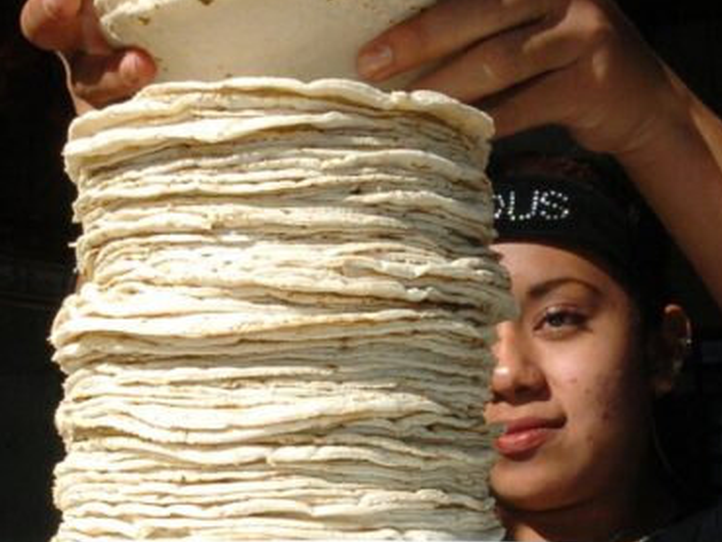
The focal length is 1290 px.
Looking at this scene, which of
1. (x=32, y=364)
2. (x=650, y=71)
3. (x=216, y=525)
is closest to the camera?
(x=216, y=525)

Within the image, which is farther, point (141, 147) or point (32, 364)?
point (32, 364)

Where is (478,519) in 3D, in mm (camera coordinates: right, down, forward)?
(51, 108, 557)

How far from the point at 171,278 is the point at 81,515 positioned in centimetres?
11

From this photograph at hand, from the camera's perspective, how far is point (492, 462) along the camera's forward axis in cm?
58

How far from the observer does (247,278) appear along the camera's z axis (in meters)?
0.53

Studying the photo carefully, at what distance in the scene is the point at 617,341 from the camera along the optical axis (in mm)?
902

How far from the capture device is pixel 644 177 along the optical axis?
661 millimetres

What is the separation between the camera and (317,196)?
0.55m

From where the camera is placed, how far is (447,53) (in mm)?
567

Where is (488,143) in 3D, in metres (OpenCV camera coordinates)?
(0.06, -0.06, 0.61)

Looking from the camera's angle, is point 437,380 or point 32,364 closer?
point 437,380

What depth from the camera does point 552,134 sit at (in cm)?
97

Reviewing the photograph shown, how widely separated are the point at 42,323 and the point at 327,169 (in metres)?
1.26

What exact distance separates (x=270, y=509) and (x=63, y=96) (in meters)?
1.54

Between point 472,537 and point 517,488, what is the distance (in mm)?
341

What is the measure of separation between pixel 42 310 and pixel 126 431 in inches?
46.6

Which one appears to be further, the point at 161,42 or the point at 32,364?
the point at 32,364

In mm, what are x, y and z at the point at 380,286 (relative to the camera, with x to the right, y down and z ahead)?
(8, 7, 533)

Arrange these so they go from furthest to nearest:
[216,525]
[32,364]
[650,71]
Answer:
[32,364] > [650,71] > [216,525]

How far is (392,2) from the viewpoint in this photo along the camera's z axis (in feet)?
1.84

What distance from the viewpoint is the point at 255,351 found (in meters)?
0.53

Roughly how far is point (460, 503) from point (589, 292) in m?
0.38
